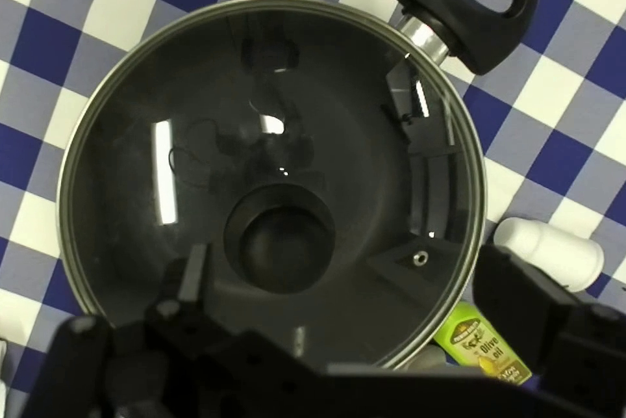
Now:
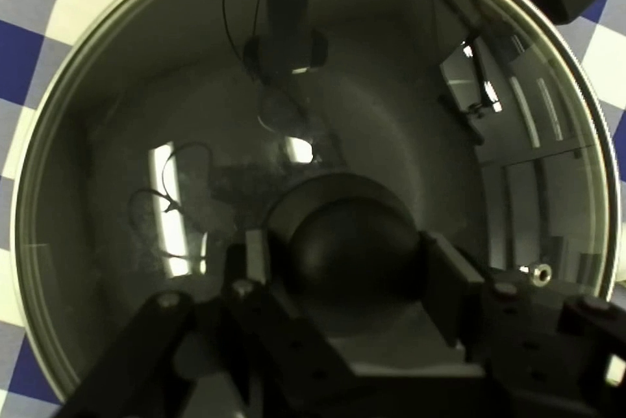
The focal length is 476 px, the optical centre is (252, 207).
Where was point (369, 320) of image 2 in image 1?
[291, 286]
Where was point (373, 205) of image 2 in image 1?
[302, 213]
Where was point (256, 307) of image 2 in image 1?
on the gripper
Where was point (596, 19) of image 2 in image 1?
[540, 51]
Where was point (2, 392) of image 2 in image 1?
[38, 304]
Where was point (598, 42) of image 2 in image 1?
[539, 70]
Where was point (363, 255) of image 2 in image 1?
[290, 246]
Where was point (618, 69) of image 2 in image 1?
[553, 95]
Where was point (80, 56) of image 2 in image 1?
[112, 79]
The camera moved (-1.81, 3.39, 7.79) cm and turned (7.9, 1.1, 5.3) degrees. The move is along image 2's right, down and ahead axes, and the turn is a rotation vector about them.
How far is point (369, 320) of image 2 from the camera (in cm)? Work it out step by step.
Same point in image 1: (291, 286)
Lens distortion: small
Without the rotation = (291, 286) rotated by (-7.9, -1.1, -5.3) degrees = (293, 351)
Shift in x = 293 - 369 = -76 px
Pixels from centre = 293 - 252 = 41 px
Depth = (focal length · move right - pixels from centre · move ahead) / shift = (476 · (-1.81) - 41 · 7.79) / (-76) = (-861.56 - 319.39) / (-76) = -1180.95 / (-76) = 15.5 cm
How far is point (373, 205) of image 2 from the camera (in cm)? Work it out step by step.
Same point in image 1: (302, 213)
Lens distortion: small
Without the rotation = (302, 213) rotated by (-7.9, -1.1, -5.3) degrees = (297, 275)
Shift in x = 297 - 373 = -76 px
Pixels from centre = 297 - 252 = 45 px
Depth = (focal length · move right - pixels from centre · move ahead) / shift = (476 · (-1.81) - 45 · 7.79) / (-76) = (-861.56 - 350.55) / (-76) = -1212.11 / (-76) = 15.9 cm
